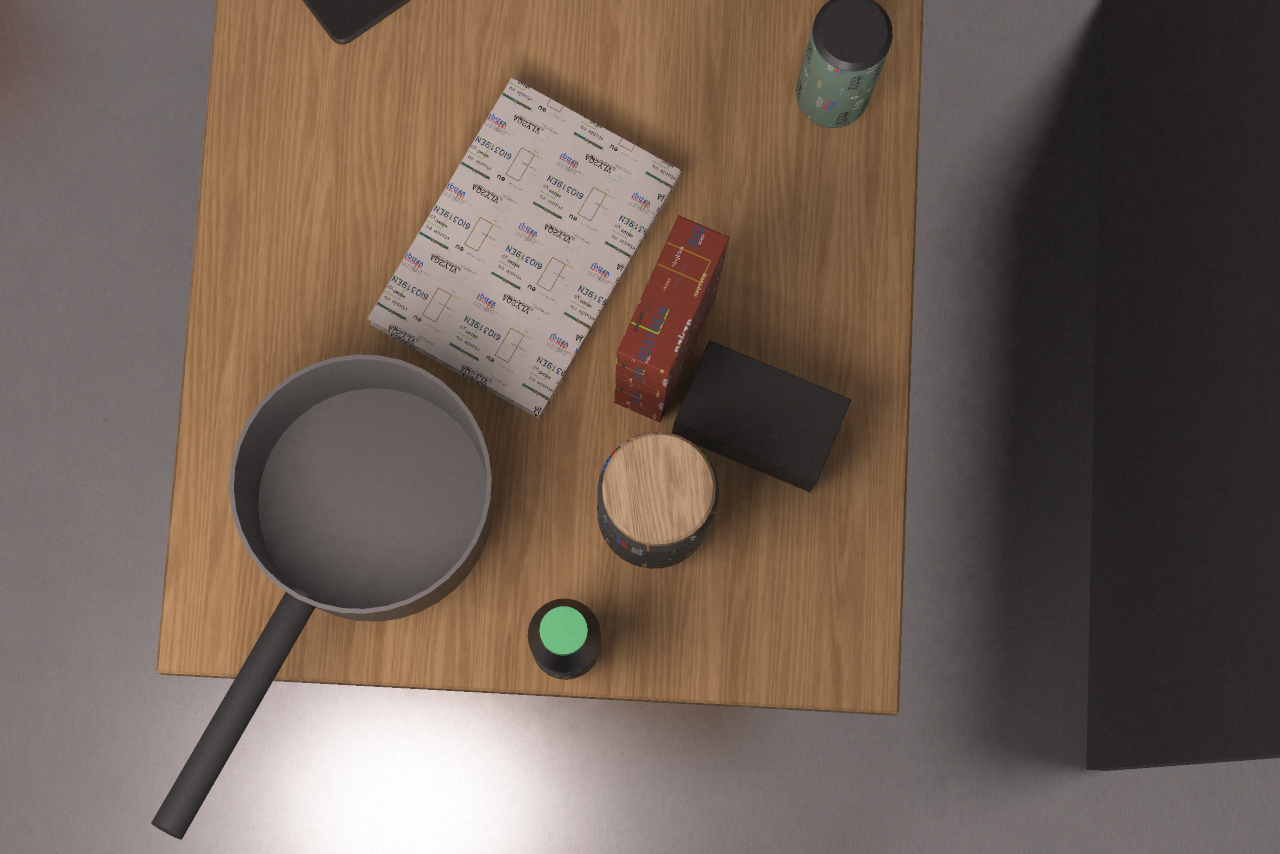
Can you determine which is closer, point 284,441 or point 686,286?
point 686,286

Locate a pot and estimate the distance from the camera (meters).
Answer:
[344,520], 1.550 meters

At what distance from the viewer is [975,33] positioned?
2.37 meters

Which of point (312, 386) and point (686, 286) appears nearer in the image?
point (686, 286)

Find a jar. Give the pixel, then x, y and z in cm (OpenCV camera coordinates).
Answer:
(656, 499), at (1.0, 4.6, 143.4)

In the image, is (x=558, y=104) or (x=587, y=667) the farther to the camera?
(x=558, y=104)

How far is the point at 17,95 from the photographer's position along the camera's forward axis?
2.34 meters

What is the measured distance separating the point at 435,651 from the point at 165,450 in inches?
32.50

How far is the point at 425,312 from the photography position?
1.56 m

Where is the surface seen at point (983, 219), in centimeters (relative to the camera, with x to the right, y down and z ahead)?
(35.6, -21.5, 233.9)

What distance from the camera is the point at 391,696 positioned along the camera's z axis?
7.364ft

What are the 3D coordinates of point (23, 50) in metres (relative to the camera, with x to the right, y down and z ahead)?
(-0.642, -0.392, 2.349)

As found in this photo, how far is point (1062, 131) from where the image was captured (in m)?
2.36

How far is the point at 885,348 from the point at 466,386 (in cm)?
29.5

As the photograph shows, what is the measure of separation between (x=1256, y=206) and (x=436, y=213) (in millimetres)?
648

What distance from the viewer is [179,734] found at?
2.23 meters

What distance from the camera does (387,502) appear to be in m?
1.55

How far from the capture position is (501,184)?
1577 mm

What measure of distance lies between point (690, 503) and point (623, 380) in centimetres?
10.0
